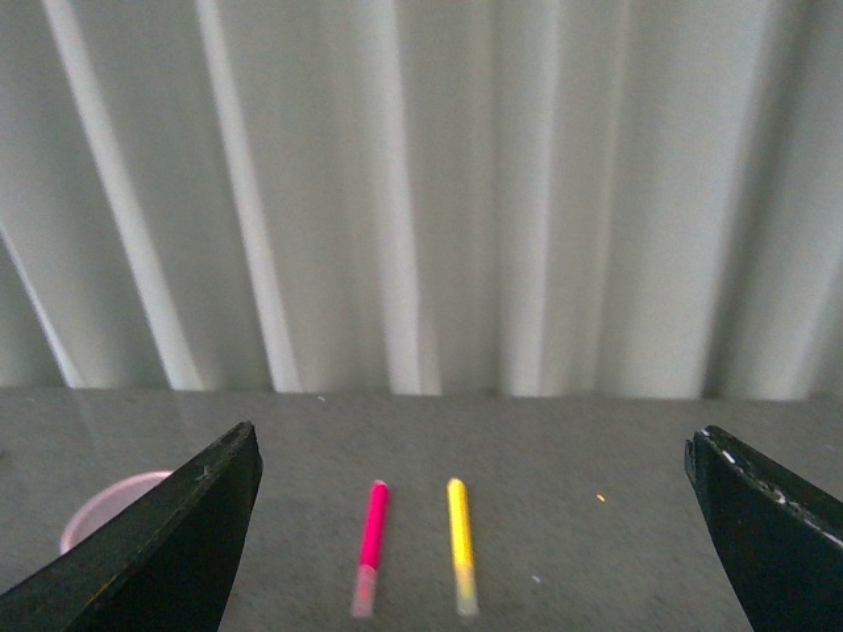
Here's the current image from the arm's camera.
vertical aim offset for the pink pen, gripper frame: down by 322 millimeters
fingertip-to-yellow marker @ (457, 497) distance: 418 millimeters
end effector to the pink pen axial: 229 millimeters
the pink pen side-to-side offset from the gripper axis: left by 52 millimeters
